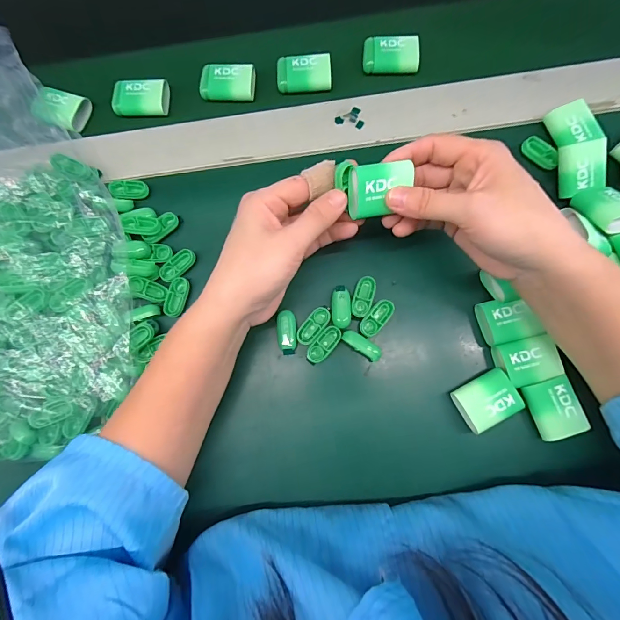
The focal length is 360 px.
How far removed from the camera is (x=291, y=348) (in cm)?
29.0

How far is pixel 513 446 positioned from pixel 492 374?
56mm

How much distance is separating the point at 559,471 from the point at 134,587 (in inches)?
11.16

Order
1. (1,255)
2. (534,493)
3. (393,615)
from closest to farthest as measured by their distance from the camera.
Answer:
(393,615)
(534,493)
(1,255)

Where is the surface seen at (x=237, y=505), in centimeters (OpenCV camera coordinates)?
(-5.6, 15.1, 27.8)

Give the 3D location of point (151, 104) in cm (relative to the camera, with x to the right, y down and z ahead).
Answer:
(-15.0, -19.3, 32.6)

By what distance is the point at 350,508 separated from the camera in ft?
0.844

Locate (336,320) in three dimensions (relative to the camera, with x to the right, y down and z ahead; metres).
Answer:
(0.021, 0.009, 0.291)

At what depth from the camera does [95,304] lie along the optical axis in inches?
10.63

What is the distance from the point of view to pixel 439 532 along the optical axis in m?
0.238

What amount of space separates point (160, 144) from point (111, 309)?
17.0cm

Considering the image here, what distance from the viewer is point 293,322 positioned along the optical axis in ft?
0.964

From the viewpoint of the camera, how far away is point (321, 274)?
1.010 feet

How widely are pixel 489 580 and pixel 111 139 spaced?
17.25 inches

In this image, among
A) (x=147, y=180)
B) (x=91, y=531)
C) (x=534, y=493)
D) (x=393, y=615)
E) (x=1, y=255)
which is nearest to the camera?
(x=393, y=615)

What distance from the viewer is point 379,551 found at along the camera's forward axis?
231 mm

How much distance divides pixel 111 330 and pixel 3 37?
303 millimetres

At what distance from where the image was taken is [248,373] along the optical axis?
29.6cm

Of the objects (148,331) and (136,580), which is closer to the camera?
(136,580)

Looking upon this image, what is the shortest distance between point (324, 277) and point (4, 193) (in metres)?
0.249

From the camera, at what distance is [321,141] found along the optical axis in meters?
0.325

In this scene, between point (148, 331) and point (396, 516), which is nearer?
point (396, 516)

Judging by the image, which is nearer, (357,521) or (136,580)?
(136,580)
